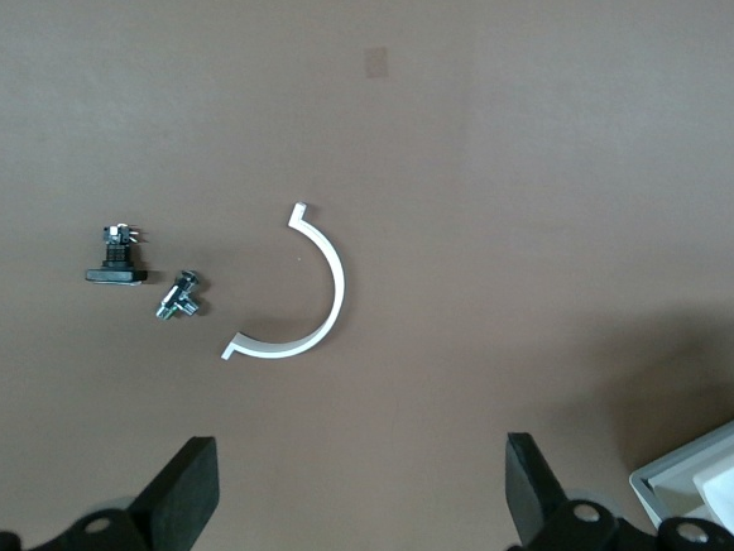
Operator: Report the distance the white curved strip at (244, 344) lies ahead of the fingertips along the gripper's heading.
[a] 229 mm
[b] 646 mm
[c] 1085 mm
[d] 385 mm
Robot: [d] 385 mm
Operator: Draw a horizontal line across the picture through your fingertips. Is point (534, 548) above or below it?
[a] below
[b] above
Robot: [a] below
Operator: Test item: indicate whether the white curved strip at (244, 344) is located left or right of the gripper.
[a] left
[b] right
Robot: [a] left
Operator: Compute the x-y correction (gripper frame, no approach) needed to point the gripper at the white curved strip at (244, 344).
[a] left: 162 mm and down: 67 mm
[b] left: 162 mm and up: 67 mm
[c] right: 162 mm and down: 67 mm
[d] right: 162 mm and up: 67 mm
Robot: [a] left: 162 mm and down: 67 mm
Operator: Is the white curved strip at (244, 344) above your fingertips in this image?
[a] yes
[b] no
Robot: [a] yes
